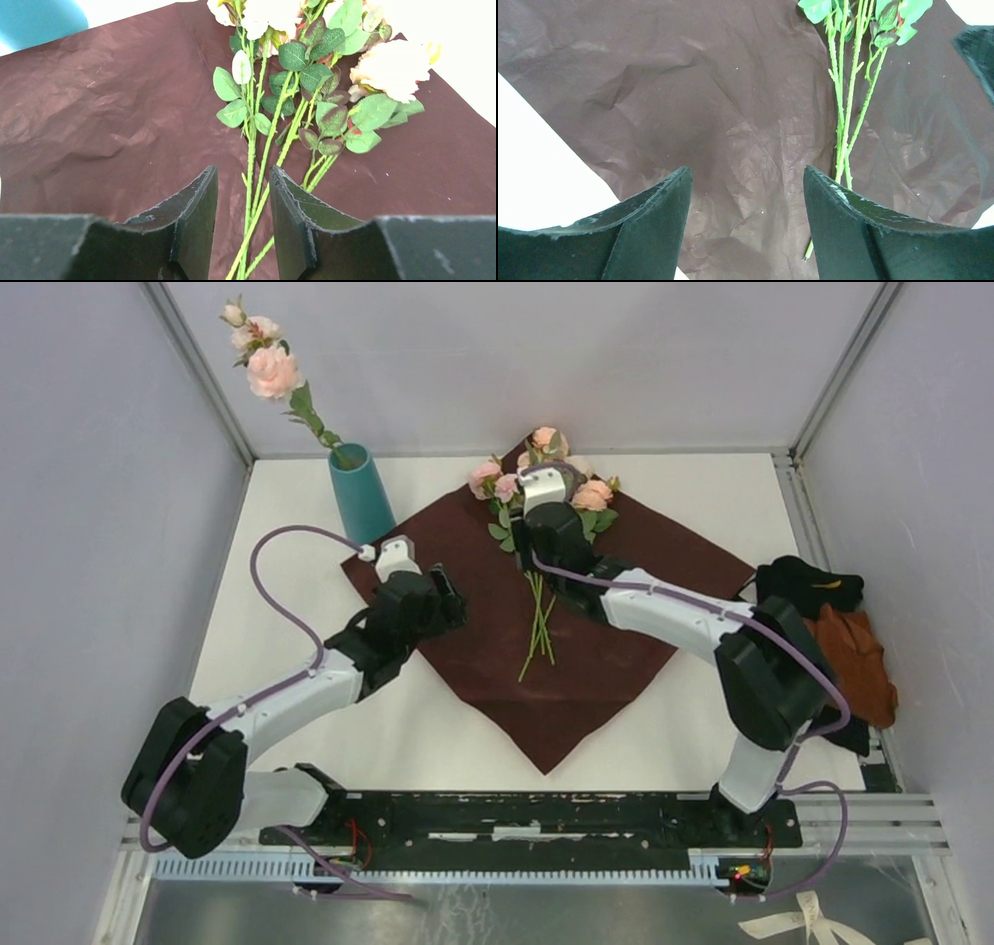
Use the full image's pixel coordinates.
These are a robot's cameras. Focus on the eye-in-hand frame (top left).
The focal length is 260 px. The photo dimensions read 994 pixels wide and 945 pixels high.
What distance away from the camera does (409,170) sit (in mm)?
300

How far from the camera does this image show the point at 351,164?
30.0 cm

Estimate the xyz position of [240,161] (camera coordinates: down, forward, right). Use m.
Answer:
(0.025, 0.300, -0.008)

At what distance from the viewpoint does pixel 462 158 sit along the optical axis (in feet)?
1.000

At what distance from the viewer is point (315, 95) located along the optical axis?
0.287 m

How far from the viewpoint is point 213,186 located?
0.120 metres

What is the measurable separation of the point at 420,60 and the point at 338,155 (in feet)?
0.441

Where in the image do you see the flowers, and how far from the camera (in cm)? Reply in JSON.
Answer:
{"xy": [304, 74], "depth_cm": 29.0}

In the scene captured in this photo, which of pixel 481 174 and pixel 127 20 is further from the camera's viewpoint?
pixel 127 20

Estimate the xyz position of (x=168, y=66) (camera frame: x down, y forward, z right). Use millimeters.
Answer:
(-95, 333, -103)

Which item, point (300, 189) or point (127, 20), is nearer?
point (300, 189)

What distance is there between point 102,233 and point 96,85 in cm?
34.5

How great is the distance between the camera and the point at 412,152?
0.305 metres

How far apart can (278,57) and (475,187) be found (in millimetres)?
270

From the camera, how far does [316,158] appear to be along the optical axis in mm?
301

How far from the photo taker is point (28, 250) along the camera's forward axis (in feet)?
0.102

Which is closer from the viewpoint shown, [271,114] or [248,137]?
[248,137]

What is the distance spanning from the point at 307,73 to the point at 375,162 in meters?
0.130
